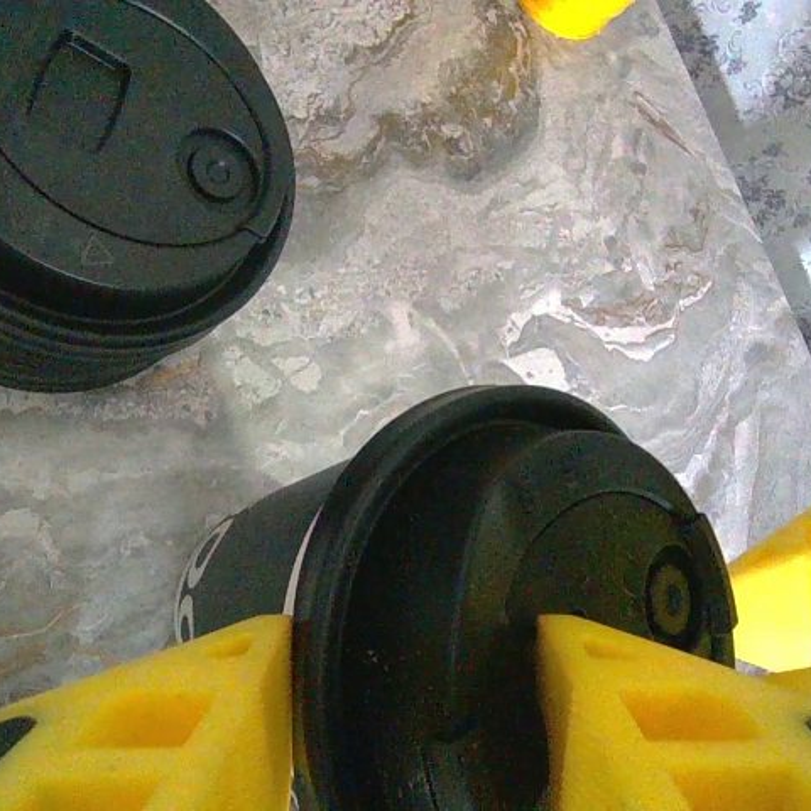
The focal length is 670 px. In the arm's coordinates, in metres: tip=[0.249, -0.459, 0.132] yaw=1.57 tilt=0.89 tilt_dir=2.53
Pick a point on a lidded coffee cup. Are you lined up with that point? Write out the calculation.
Lidded coffee cup: at (499, 560)
Spot straight below the gripper: (414, 655)
Offset right in the picture: about 0.005 m
Offset up in the picture: about 0.012 m
Picture right, in the arm's axes = (cos(yaw), sin(yaw)) = (cos(1.57), sin(1.57)) = (0.001, 1.000)
Picture up, in the arm's axes = (-sin(yaw), cos(yaw)) = (-1.000, 0.001)
Move = offset right * picture right + offset up * picture up = 0.005 * (0.001, 1.000) + 0.012 * (-1.000, 0.001) = (-0.012, 0.005) m
Target = tip + move = (0.249, -0.459) + (-0.012, 0.005) = (0.237, -0.454) m
Distance to move = sqrt((-0.012)^2 + 0.005^2) = 0.013 m
Lined up (within 0.02 m)? 0.013 < 0.02, so yes
